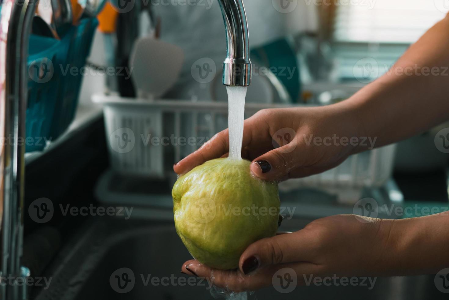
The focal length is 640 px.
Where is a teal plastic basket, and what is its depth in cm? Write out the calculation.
Pixel: (55, 82)
Edge pixels: (34, 150), (81, 20)
Size in pixels = √((81 - 34)² + (150 - 20)²) = 138 px
Actual size ≈ 15.2 cm
Distance from the camera = focal length · actual size / size in pixels = 640 · 15.2 / 138 = 70.5 cm
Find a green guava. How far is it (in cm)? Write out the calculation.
Pixel: (223, 211)
Edge pixels: (187, 247), (256, 178)
Size in pixels = √((256 - 187)² + (247 - 178)²) = 98 px
Actual size ≈ 8.2 cm
Distance from the camera = focal length · actual size / size in pixels = 640 · 8.2 / 98 = 53.6 cm
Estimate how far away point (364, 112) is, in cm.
67.2
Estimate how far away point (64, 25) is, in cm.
68.4
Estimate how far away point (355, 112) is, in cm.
67.0
